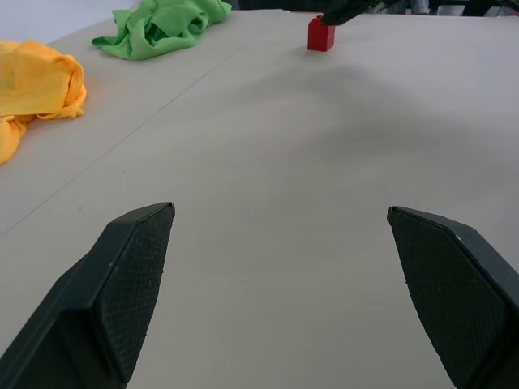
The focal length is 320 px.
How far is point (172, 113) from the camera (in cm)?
37.1
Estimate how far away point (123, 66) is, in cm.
50.7
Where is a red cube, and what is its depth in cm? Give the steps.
Position in the image: (322, 34)
Edge pixels: (307, 32), (334, 35)
Span in the image = √((334 − 307)² + (35 − 32)²) = 27 px
Actual span ≈ 3.9 cm
Depth = focal length × actual span / span in the image = 320 × 3.9 / 27 = 46.2 cm
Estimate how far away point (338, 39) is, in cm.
50.3
